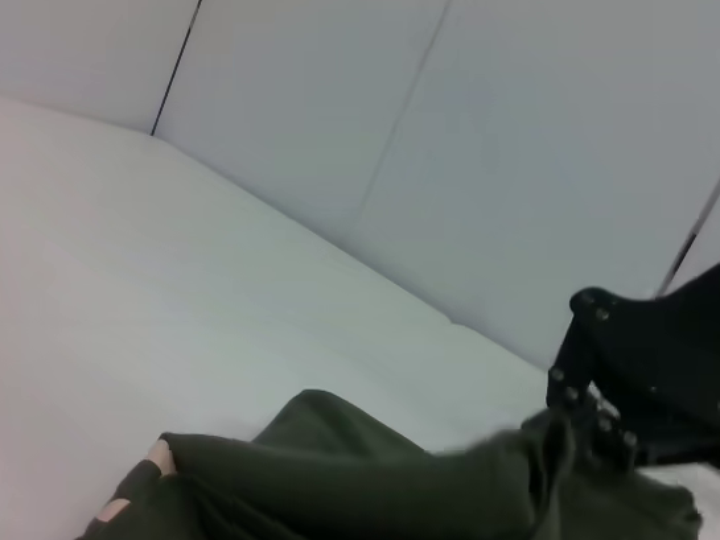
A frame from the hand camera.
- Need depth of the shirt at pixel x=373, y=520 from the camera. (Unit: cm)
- 28.2 cm
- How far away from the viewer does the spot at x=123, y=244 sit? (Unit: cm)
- 67.9 cm
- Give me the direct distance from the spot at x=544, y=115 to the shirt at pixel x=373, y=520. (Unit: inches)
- 28.0 in
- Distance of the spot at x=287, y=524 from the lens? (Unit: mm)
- 290 mm
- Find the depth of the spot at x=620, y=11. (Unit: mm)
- 869 mm
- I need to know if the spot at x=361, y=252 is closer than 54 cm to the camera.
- no
